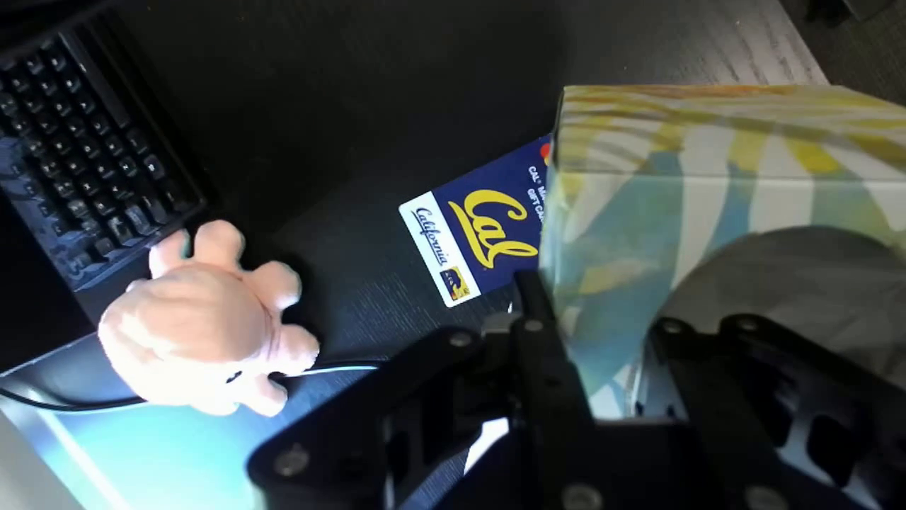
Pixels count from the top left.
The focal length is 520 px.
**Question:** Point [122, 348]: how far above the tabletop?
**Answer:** 10.1 cm

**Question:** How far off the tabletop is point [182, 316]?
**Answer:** 8.8 cm

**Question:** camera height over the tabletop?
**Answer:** 39.9 cm

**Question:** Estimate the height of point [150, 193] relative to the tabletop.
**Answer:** 3.6 cm

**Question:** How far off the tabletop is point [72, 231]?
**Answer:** 4.6 cm

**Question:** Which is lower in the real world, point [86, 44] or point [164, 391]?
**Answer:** point [86, 44]

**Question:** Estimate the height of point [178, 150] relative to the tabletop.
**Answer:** 1.8 cm

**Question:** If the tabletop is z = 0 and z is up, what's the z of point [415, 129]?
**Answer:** 0.0 cm

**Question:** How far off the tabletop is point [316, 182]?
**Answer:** 0.0 cm

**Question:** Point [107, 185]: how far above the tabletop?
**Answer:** 3.6 cm

